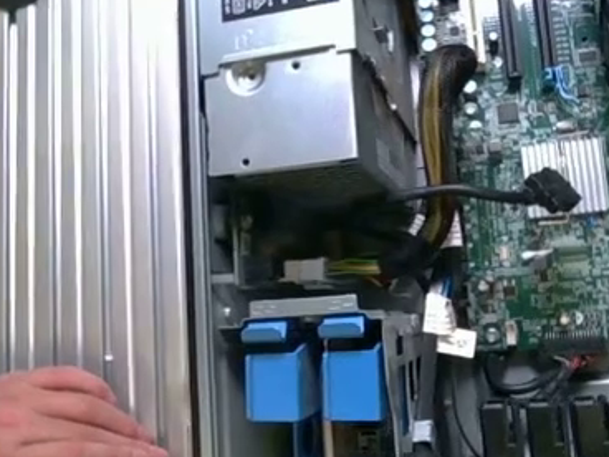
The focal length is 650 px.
viewer distance to the grey power-supply box at (278, 7) (cm): 26.5
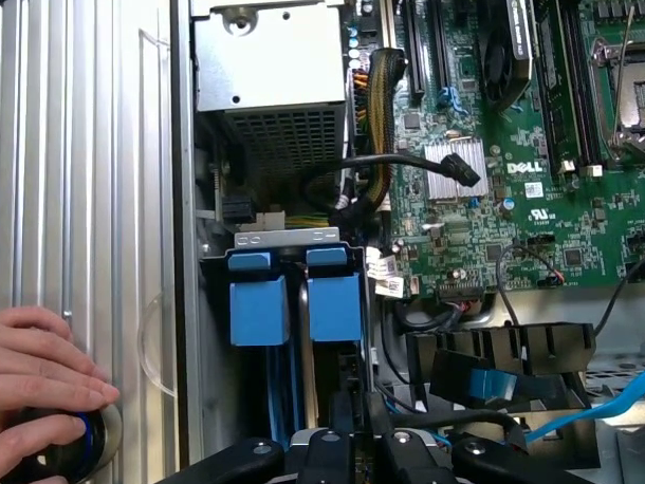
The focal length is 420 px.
viewer distance to the point at (385, 183) (cm): 24.5
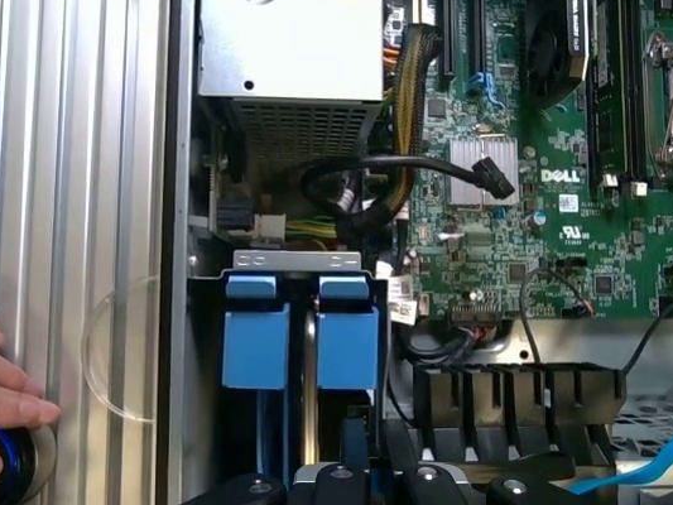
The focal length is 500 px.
viewer distance to the disk at (258, 350) (cm): 17.1
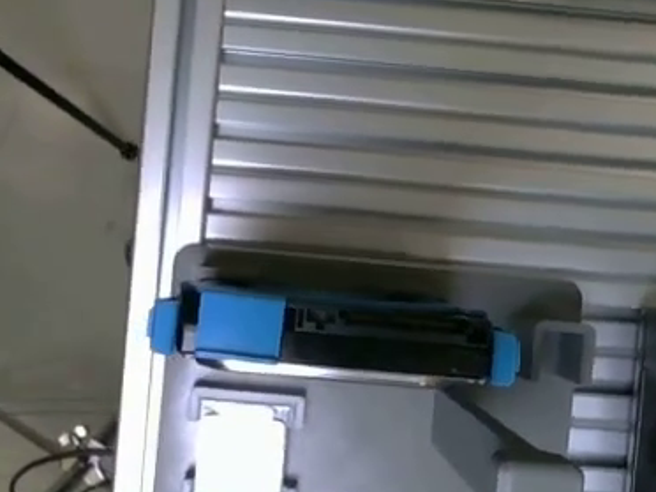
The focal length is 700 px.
viewer distance to the ribbed table at (434, 94) (cm): 37.6
